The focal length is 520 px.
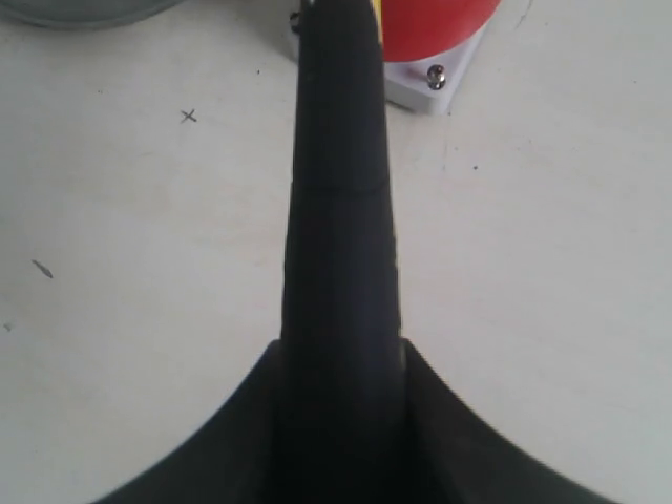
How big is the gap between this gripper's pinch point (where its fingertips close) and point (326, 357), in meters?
0.044

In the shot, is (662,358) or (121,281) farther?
(121,281)

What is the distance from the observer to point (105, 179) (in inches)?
10.60

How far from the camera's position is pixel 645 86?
25.3cm

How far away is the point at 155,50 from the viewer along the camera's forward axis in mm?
278

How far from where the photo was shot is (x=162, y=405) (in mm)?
248

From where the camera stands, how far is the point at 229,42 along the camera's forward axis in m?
0.276

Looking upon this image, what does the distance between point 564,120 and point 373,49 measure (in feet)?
0.597

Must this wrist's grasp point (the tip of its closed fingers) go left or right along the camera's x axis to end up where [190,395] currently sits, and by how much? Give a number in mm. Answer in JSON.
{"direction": "left", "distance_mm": 70}

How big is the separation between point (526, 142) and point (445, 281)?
7.9 centimetres

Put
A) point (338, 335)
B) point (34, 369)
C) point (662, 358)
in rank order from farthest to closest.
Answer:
point (34, 369) → point (662, 358) → point (338, 335)

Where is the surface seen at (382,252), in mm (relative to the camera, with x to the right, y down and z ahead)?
(8, 4, 88)

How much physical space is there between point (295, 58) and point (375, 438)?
228mm

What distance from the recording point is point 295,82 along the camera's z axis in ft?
0.881

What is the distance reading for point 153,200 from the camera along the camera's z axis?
0.869 ft

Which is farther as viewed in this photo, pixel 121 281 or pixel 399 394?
pixel 121 281

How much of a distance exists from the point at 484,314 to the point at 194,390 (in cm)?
14.2

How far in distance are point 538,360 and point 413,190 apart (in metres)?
0.097

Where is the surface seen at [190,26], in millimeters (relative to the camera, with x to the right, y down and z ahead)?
(-77, -110, 279)

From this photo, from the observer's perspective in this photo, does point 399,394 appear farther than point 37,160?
No

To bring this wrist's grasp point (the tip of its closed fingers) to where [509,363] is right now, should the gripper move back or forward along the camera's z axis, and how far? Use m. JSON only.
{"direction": "forward", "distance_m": 0.117}

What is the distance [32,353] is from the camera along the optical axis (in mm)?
258

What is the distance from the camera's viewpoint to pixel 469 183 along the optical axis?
0.252 meters

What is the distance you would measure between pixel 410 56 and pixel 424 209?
0.236ft

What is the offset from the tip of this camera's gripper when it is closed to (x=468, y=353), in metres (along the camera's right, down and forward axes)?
(0.061, 0.022, 0.120)

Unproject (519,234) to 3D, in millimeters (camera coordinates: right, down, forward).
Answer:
(88, 1, 246)

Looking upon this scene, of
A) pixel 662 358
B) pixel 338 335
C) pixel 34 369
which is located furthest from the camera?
pixel 34 369
